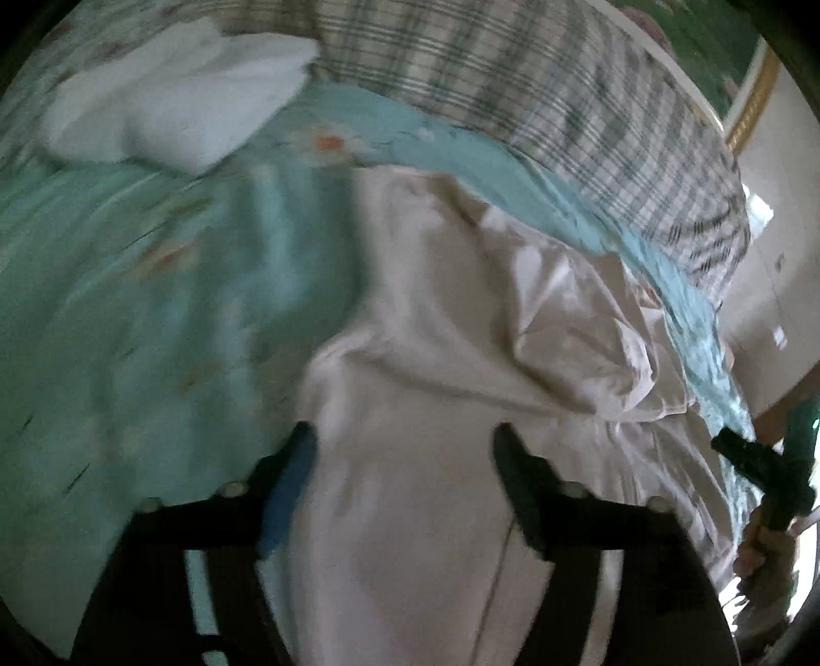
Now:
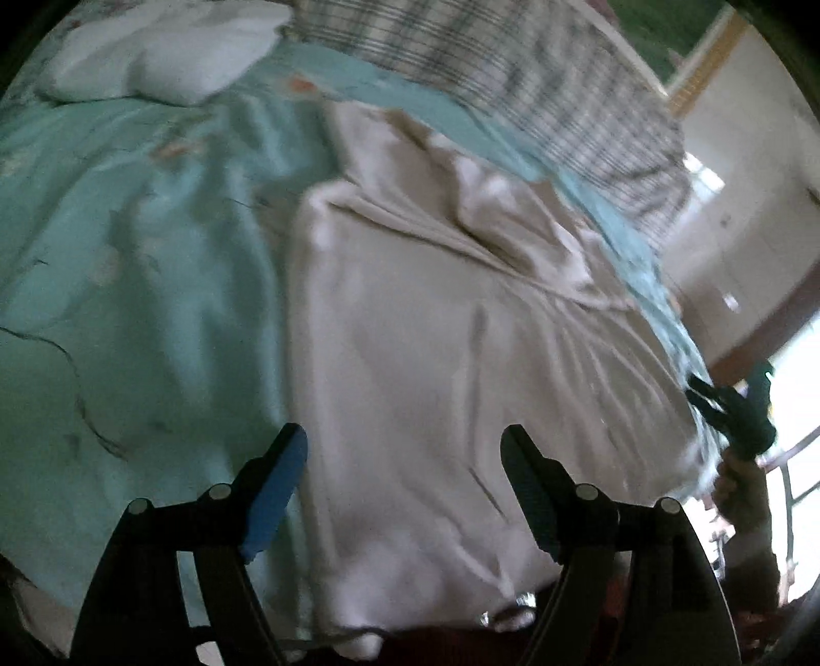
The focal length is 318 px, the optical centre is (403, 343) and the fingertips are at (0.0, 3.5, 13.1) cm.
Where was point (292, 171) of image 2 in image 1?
[304, 292]
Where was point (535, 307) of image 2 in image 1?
[588, 452]
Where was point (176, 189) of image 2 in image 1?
[159, 331]
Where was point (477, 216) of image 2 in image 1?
[536, 342]
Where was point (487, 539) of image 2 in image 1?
out of view
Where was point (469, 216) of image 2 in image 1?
[526, 347]
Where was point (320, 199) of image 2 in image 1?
[334, 354]
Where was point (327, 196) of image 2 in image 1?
[344, 349]
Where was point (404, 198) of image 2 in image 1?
[445, 327]
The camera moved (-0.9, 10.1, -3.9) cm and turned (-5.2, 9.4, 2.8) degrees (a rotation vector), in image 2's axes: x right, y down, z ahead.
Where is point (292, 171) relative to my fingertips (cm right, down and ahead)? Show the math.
Match in image 1: (304, 292)
Lens distortion: too large to triangulate
Depth by eye: about 23.3 cm
Right of the camera: about -9.6 cm
Down from the camera: about -14.9 cm
Offset = (right, down, depth) - fingertips = (-9.6, -14.9, 23.3) - (0.0, 3.5, 13.1) = (-9.6, -18.4, 10.2) cm
Between the fingers? no
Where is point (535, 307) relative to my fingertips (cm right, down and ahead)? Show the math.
Match in image 1: (588, 452)
Lens distortion: too large to triangulate
Depth by eye: about 29.5 cm
Right of the camera: about 13.1 cm
Down from the camera: about -3.6 cm
Offset = (right, down, depth) - fingertips = (13.1, -3.6, 29.5) - (0.0, 3.5, 13.1) = (13.1, -7.1, 16.4) cm
Between the fingers? no
